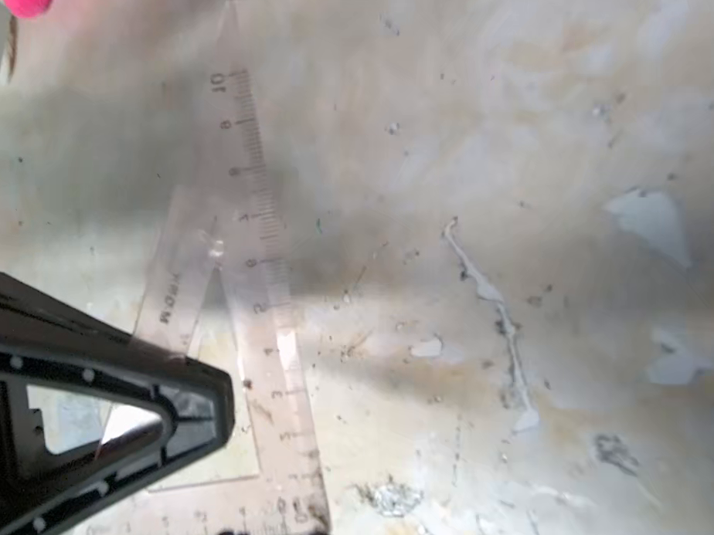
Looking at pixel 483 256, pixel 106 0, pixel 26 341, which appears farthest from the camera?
pixel 106 0

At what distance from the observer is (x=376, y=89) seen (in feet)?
0.57

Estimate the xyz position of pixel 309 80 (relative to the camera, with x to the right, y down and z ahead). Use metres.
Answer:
(-0.018, -0.064, 0.190)

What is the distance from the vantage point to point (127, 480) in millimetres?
107

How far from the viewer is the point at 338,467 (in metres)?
0.17

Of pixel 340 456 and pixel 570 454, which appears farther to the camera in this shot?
pixel 340 456

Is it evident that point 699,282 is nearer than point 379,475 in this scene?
Yes

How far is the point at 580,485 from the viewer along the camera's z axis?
135 millimetres

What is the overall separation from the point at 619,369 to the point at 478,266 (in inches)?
1.55

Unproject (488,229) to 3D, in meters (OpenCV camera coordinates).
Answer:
(0.034, -0.010, 0.150)

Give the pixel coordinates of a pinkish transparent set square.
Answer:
[269,295]

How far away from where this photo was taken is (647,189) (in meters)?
0.13

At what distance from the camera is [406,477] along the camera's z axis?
16.1 cm

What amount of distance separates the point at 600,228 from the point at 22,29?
440mm

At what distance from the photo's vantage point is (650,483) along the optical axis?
0.13 meters

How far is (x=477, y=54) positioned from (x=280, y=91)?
77 mm

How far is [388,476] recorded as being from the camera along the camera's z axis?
0.17 meters

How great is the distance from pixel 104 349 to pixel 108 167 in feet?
0.68
